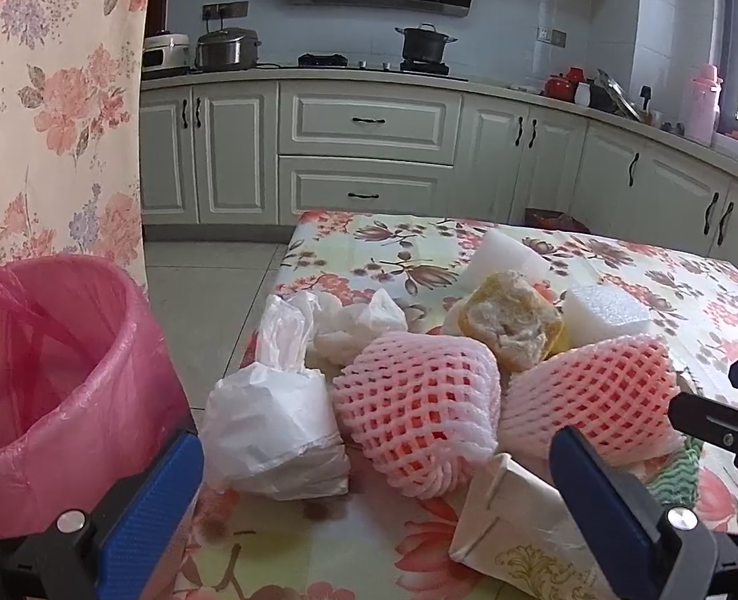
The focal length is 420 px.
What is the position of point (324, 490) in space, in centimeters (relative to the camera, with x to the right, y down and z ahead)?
(-2.3, 9.7, 19.7)

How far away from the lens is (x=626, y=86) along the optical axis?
1516 millimetres

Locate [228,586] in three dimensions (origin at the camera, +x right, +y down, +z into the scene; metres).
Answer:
(-0.069, 0.138, 0.161)

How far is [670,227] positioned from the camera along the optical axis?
107.1 cm

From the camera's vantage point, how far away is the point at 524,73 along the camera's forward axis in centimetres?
191.7

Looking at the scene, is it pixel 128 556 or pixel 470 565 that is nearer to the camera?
pixel 128 556

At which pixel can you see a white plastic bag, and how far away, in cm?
(271,432), 17.9 cm

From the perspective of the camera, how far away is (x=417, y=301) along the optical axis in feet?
1.28

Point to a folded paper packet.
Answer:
(522, 541)

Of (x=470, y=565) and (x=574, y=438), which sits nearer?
(x=574, y=438)

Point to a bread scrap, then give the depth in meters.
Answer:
[509, 320], 0.271 meters

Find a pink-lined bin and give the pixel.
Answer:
(5, 385)

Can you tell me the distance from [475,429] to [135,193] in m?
0.63

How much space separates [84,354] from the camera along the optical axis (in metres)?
0.31

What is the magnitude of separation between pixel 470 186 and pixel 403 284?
4.786ft

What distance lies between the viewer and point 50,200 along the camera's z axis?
38.7 cm

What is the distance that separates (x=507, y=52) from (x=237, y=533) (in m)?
2.34

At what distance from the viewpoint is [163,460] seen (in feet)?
0.29

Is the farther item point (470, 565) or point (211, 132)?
point (211, 132)

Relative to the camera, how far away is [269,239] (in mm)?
1866

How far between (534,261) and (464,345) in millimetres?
221

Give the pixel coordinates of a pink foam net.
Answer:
(420, 405)
